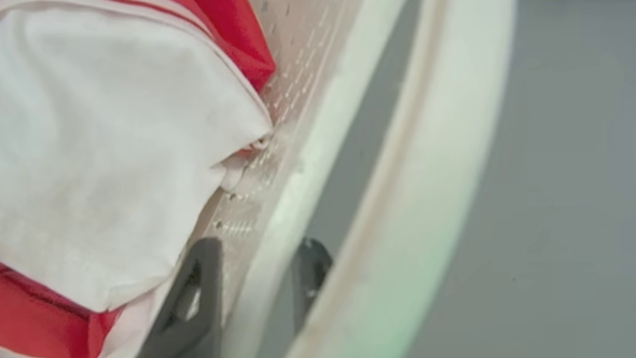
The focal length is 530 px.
The actual distance between the point at (40,58) and the clothes at (47,142) is close to 3 cm.
Relative to the camera, the clothes at (47,142) sit at a depth of 21 cm.
The point at (66,53) and the point at (53,226) sit about 7 cm from each other.
In the real scene, the point at (209,93) and the point at (63,145) are separated by 6 cm, point to point.
The depth at the point at (63,145) is 21 cm.
The depth at the point at (53,226) is 21 cm.
